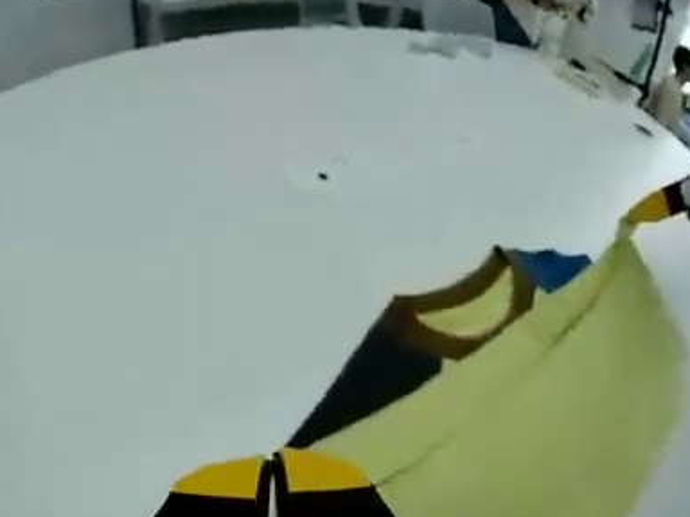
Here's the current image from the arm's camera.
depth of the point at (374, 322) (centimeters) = 24.0
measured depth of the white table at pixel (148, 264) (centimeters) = 24.2
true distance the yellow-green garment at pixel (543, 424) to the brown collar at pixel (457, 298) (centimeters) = 10.7
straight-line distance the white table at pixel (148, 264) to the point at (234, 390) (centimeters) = 11.5
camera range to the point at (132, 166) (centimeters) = 32.2
